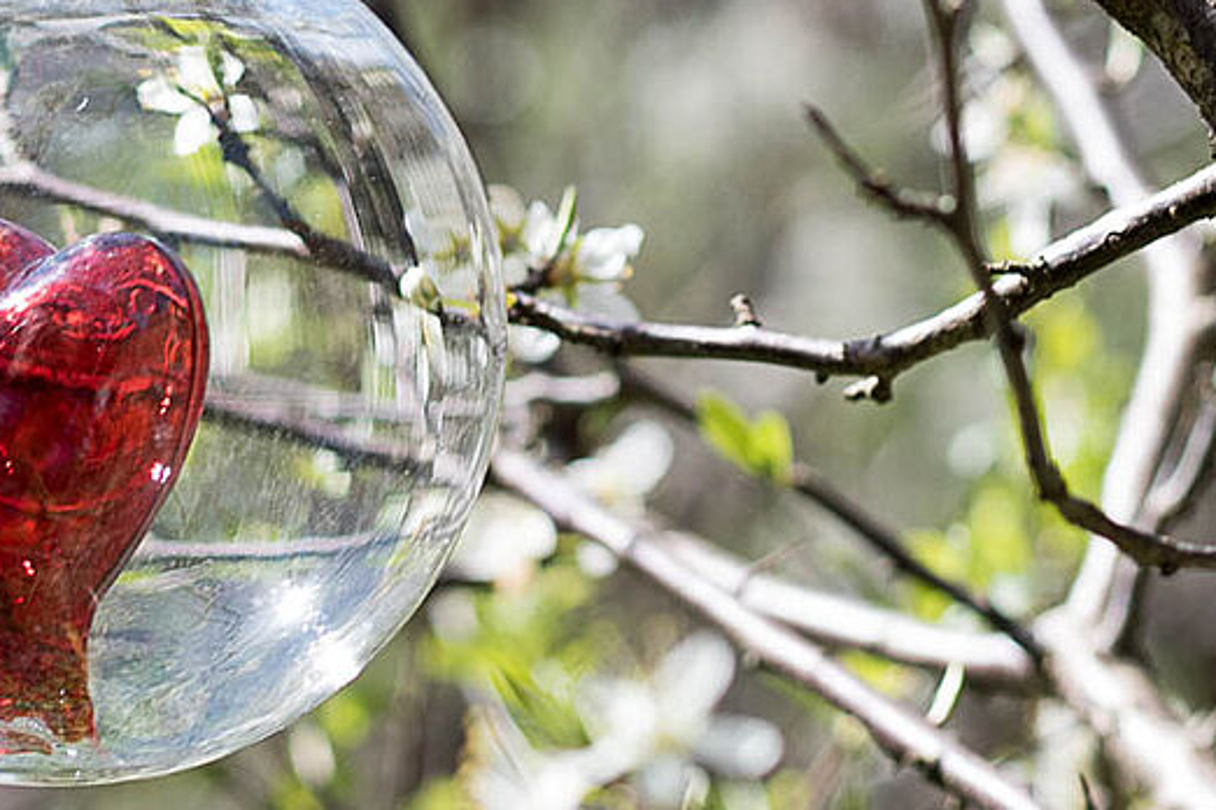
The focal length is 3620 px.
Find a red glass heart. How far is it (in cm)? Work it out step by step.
Location: (43, 434)
Opposite edges: (43, 245), (43, 745)
Size in pixels = 745 − 245 = 500 px
Physical size ≈ 4.8 cm
Distance from the camera = focal length × physical size ÷ size in pixels = 3620 × 4.8 ÷ 500 = 34.8 cm
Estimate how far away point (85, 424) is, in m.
0.345
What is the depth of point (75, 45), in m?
0.357
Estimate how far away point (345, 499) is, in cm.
35.7
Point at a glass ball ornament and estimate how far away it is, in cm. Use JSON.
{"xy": [50, 331], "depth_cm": 34.3}
